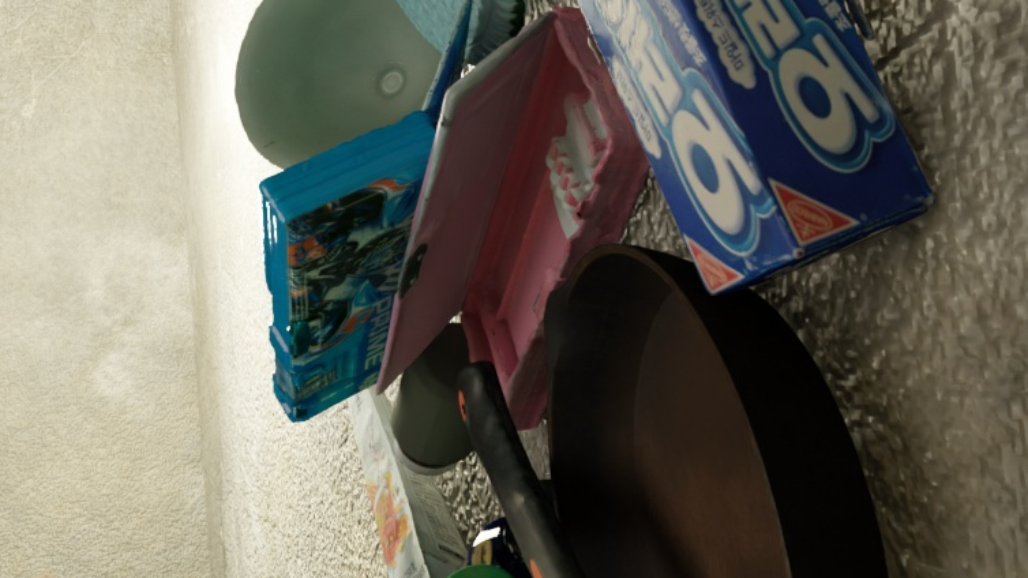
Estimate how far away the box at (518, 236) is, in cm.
61.9
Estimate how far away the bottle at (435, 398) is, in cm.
76.6
